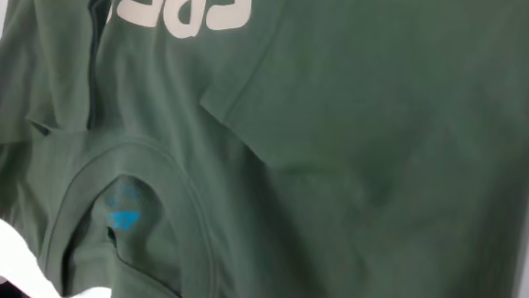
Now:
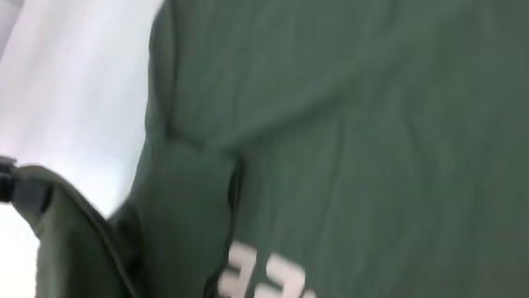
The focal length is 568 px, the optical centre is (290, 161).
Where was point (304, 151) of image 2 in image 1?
out of view
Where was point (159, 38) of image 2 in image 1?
out of view
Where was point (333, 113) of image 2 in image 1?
out of view
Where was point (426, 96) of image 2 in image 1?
out of view
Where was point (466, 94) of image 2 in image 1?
out of view
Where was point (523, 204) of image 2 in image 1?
out of view
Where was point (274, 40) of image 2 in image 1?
out of view
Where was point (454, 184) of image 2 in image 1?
out of view
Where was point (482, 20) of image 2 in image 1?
out of view
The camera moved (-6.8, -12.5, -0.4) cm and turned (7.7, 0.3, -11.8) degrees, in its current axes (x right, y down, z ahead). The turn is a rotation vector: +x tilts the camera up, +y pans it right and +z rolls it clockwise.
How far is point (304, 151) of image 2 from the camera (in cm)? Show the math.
In image 1: out of view, so can't triangulate
Estimated depth ≈ 37.8 cm
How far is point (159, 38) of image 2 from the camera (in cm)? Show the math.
In image 1: out of view, so can't triangulate
Estimated depth ≈ 54.7 cm
